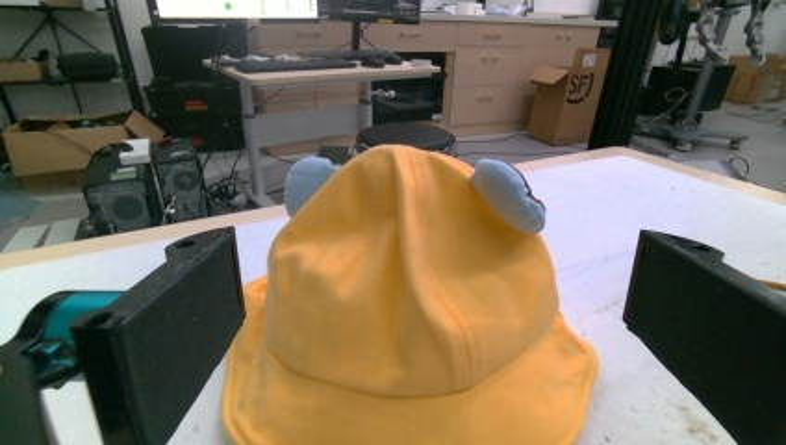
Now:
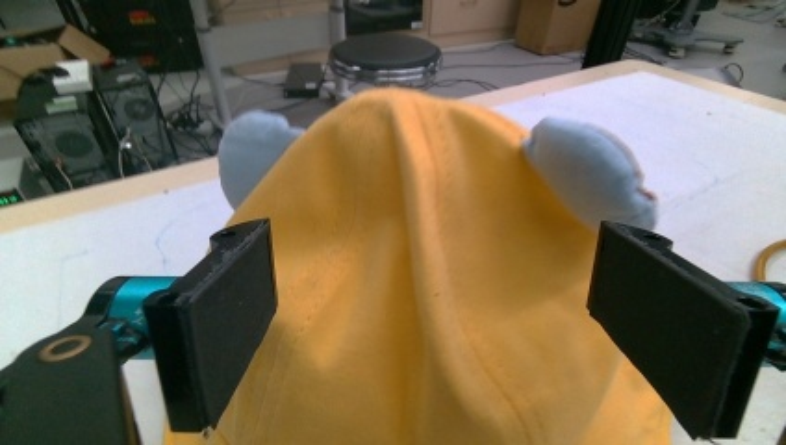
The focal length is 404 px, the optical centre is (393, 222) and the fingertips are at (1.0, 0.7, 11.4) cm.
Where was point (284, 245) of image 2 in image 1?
[323, 235]
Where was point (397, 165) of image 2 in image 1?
[394, 185]
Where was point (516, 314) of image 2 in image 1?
[466, 278]
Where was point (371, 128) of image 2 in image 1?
[381, 164]
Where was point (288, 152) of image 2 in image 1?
[330, 179]
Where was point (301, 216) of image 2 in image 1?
[335, 218]
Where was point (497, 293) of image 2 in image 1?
[455, 265]
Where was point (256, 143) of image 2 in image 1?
[312, 174]
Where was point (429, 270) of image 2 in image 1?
[409, 241]
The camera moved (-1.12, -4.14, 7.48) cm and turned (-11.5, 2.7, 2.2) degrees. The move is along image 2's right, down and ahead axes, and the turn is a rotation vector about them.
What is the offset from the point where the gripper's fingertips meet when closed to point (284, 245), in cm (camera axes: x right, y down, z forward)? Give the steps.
In image 1: (323, 235)
Lens distortion: small
Without the rotation = (323, 235) rotated by (11.5, -2.7, -2.2) degrees = (301, 156)
Disparity in y = 156 − 245 = -89 px
Pixels from centre = 156 − 222 = -66 px
Depth = (focal length × move down − pixels from centre × move ahead) / disparity = (404 × (-4.14) − (-66) × 7.48) / (-89) = (-1672.56 − (-493.68)) / (-89) = -1178.88 / (-89) = 13.2 cm
Right of the camera = (x − centre x) × depth / focal length = (284 − 393) × 13.2 / 404 = -3.6 cm
Down from the camera = (y − centre y) × depth / focal length = (245 − 222) × 13.2 / 404 = 0.8 cm
Offset = (right, down, depth) − fingertips = (-3.6, 0.8, 13.2) − (1.0, 0.7, 11.4) = (-4.6, 0.1, 1.8) cm
Between the fingers? no
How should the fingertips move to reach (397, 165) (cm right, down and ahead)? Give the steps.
In image 1: (394, 185)
Lens distortion: small
Without the rotation = (394, 185) rotated by (11.5, -2.7, -2.2) degrees = (371, 101)
Disparity in y = 101 − 165 = -64 px
Pixels from centre = 101 − 222 = -121 px
Depth = (focal length × move down − pixels from centre × move ahead) / disparity = (404 × (-4.14) − (-121) × 7.48) / (-64) = (-1672.56 − (-905.08)) / (-64) = -767.48 / (-64) = 12.0 cm
Right of the camera = (x − centre x) × depth / focal length = (397 − 393) × 12.0 / 404 = 0.1 cm
Down from the camera = (y − centre y) × depth / focal length = (165 − 222) × 12.0 / 404 = -1.7 cm
Offset = (right, down, depth) − fingertips = (0.1, -1.7, 12.0) − (1.0, 0.7, 11.4) = (-0.9, -2.4, 0.6) cm
Between the fingers? no
